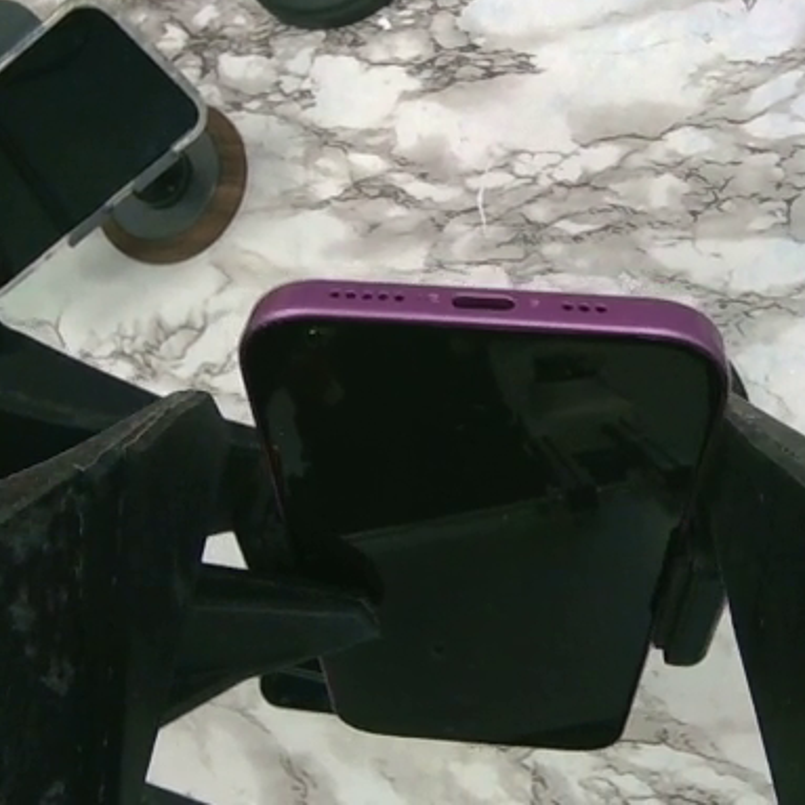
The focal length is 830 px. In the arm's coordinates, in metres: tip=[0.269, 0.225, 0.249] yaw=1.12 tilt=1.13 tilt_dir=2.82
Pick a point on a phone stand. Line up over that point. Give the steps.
Phone stand: at (181, 207)
Spot straight below the gripper: (453, 414)
Offset right in the image ≈ -0.221 m
Offset up in the image ≈ 0.143 m
Image right, in the arm's axes = (cos(yaw), sin(yaw)) = (cos(1.12), sin(1.12)) = (0.436, 0.900)
Image up, in the arm's axes = (-sin(yaw), cos(yaw)) = (-0.900, 0.436)
Move = offset right × image right + offset up × image up = -0.221 × (0.436, 0.900) + 0.143 × (-0.900, 0.436) = (-0.225, -0.137) m
New position = tip + move = (0.269, 0.225) + (-0.225, -0.137) = (0.044, 0.088) m
Length of the move = √((-0.225)² + (-0.137)²) = 0.263 m
Lined up before moving (within 0.02 m)? 0.263 ≥ 0.02, so no
